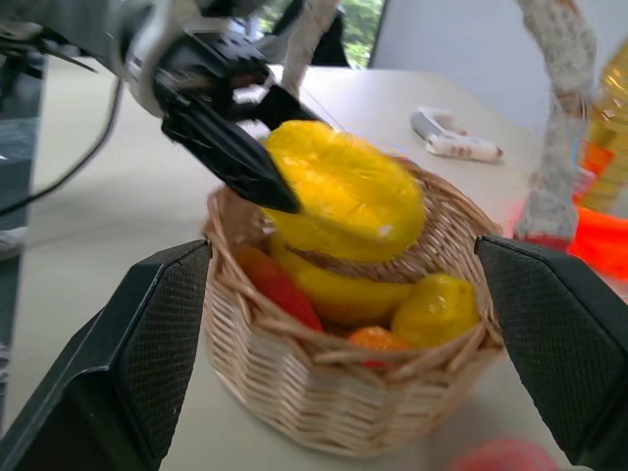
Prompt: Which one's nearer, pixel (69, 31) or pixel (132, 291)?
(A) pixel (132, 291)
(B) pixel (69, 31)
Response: (A)

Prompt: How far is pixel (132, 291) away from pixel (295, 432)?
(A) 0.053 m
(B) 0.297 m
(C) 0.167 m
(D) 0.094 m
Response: (C)

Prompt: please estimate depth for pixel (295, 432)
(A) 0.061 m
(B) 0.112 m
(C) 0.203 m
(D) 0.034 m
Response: (C)

